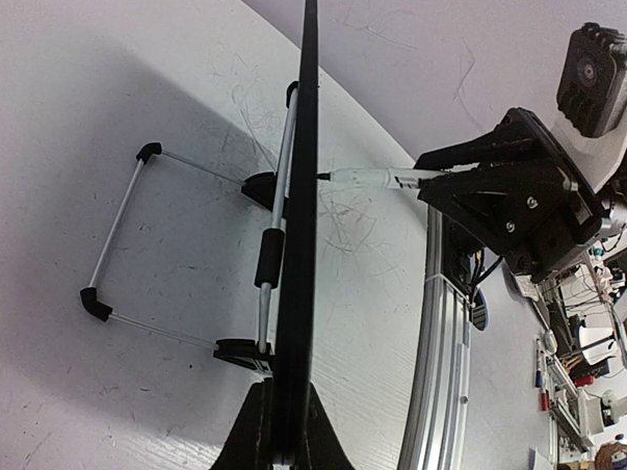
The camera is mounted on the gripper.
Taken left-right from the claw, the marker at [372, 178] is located 42 mm right.
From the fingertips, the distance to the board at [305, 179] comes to 62 mm.
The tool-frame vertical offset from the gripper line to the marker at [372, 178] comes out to 31 mm up.
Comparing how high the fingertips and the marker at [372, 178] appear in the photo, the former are lower.
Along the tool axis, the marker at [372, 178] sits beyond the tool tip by 96 mm.
